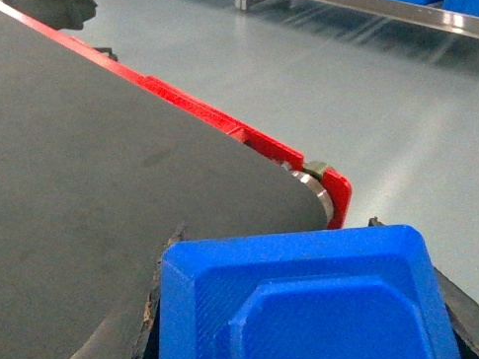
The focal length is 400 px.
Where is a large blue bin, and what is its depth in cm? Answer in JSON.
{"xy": [329, 305], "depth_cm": 6.2}
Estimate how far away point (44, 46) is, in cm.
72.9
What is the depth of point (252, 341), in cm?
5.9
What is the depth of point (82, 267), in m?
0.332
